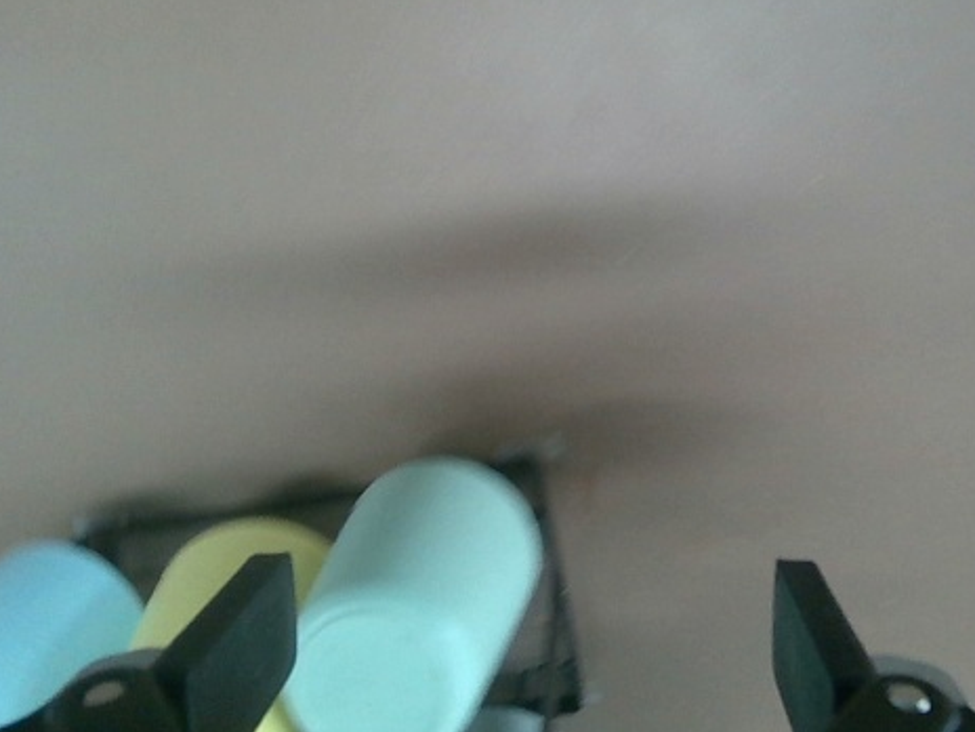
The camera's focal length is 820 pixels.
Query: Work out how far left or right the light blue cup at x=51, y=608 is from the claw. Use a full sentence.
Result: The horizontal offset in the image from the tool tip to the light blue cup at x=51, y=608 is 18.0 cm left.
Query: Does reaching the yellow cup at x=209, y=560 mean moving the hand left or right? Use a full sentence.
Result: To grasp the yellow cup at x=209, y=560, the jaws have to slide left.
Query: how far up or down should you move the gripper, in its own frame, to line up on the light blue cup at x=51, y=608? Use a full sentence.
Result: The end-effector-frame vertical offset from the gripper line to the light blue cup at x=51, y=608 comes out to 7.0 cm down.
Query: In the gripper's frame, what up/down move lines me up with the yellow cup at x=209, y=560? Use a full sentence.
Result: The TCP, moving up or down in the gripper's frame to center on the yellow cup at x=209, y=560, needs to go 5.7 cm down.
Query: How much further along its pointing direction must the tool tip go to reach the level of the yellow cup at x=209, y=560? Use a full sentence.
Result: The forward distance from the fingertips along the approach axis to the yellow cup at x=209, y=560 is 12.6 cm.
